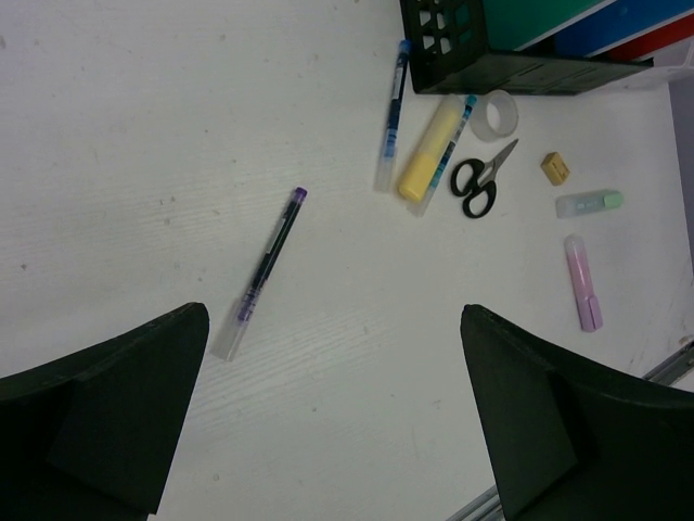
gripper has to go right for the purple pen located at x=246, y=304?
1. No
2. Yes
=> 1
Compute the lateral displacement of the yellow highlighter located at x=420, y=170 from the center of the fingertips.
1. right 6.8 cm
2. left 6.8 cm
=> 1
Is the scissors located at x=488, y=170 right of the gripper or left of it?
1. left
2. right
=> 2
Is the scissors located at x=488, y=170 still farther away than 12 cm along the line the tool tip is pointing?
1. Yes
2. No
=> 1
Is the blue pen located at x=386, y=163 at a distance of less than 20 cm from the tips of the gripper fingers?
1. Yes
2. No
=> 2
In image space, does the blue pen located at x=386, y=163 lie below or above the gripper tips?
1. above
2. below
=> 1
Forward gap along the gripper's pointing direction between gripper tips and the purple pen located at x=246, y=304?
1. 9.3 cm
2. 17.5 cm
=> 1
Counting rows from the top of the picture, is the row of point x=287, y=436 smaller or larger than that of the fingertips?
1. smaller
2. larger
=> 2
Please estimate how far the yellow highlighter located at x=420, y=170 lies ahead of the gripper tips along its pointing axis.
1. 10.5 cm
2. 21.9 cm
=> 2
